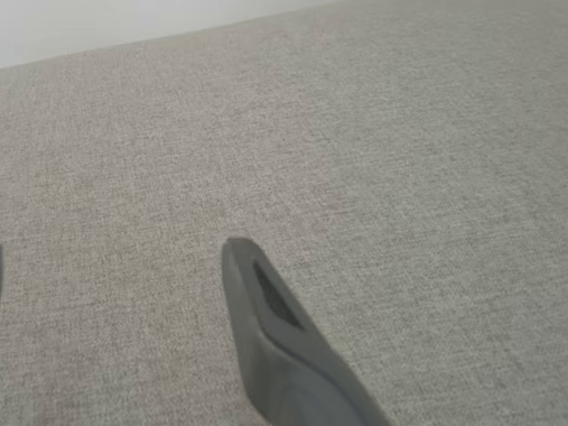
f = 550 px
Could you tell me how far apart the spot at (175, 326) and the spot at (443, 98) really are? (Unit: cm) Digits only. 17.3
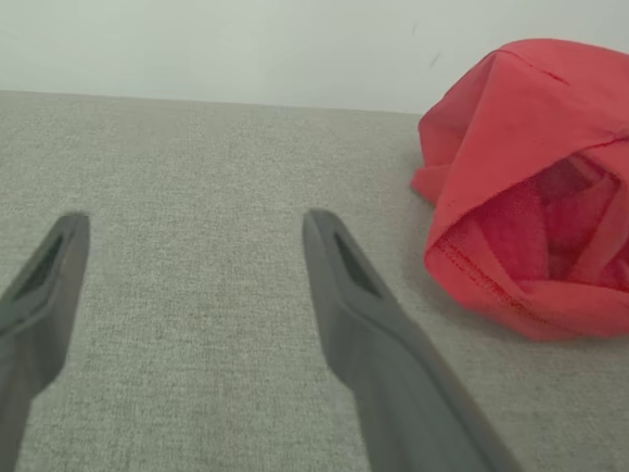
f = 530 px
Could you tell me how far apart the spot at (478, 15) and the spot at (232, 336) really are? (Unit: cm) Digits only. 53.8
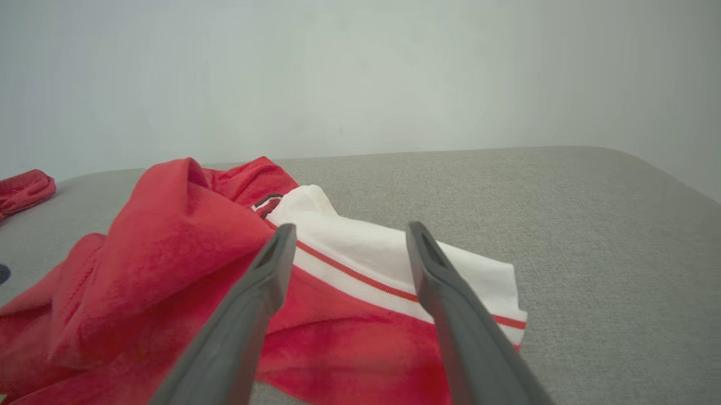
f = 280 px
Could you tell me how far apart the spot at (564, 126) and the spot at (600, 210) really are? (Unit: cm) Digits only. 36.9
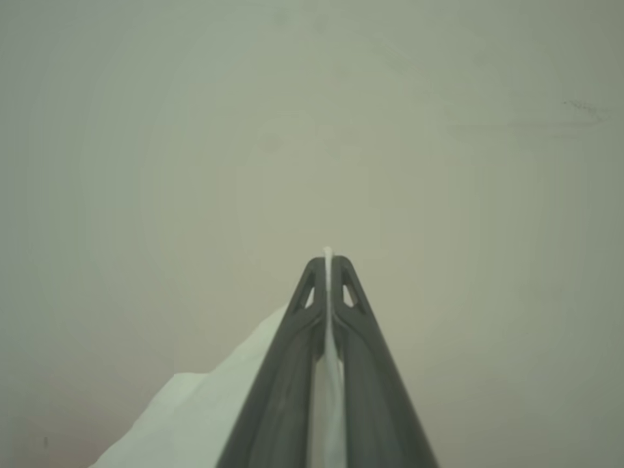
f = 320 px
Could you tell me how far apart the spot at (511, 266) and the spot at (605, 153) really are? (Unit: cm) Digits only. 12.0
